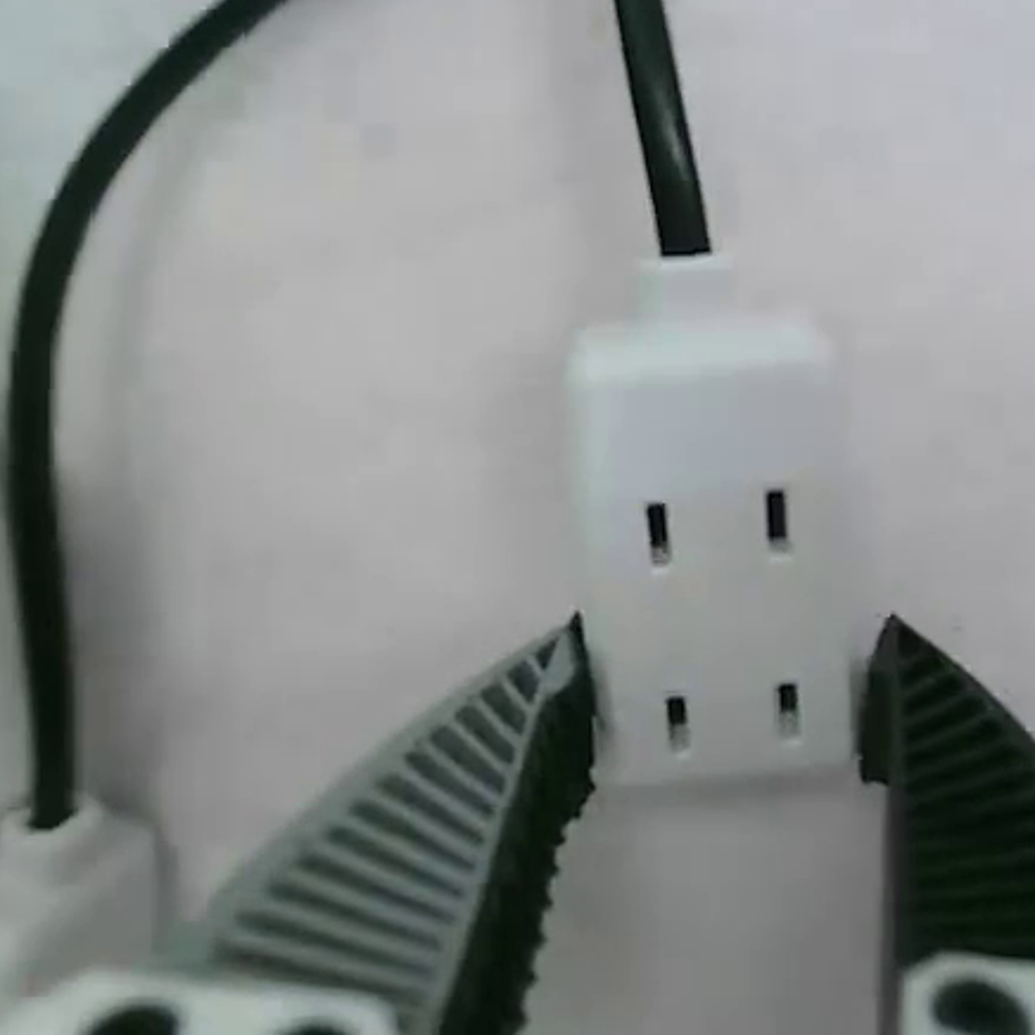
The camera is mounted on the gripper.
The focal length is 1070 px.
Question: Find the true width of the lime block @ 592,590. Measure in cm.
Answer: not in frame

